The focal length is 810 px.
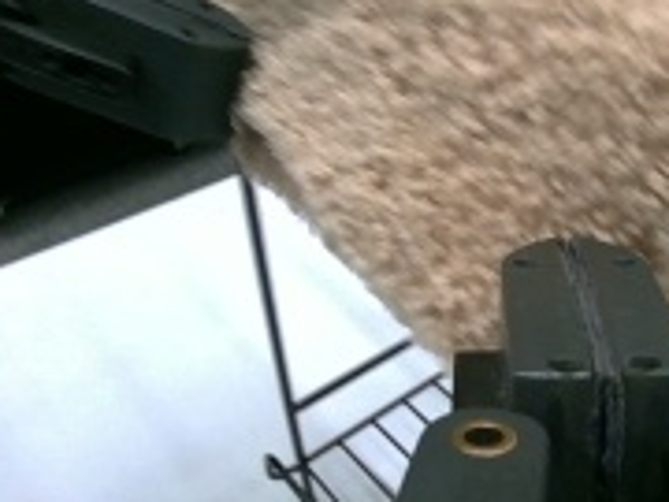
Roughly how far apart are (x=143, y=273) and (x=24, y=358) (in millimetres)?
81

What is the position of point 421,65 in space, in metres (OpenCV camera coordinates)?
(0.017, -0.036, 0.155)

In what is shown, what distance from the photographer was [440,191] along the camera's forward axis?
151 mm

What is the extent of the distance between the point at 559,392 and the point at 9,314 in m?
0.47

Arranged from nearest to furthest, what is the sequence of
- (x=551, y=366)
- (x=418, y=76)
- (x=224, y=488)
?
(x=551, y=366) < (x=418, y=76) < (x=224, y=488)

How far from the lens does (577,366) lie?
0.251 ft

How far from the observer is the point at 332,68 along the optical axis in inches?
6.49

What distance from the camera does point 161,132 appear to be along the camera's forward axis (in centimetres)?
17.2

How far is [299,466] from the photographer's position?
353 millimetres

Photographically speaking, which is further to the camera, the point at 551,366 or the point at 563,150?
the point at 563,150

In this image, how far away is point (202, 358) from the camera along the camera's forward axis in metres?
0.45

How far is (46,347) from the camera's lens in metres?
0.47

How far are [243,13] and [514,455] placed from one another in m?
0.13

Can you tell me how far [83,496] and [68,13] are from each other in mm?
286

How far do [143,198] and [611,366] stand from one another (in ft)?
5.56

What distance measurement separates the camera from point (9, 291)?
1.671ft

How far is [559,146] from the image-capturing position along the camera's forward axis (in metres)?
0.14

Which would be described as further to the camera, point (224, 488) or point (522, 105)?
point (224, 488)

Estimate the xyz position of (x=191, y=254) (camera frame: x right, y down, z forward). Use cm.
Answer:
(-8.4, 0.2, 52.4)

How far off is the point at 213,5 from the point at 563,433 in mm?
130

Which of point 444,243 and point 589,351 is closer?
point 589,351

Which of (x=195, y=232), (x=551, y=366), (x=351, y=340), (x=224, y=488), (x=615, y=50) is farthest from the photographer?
(x=195, y=232)

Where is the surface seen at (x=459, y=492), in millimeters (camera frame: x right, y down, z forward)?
(10, 19, 62)
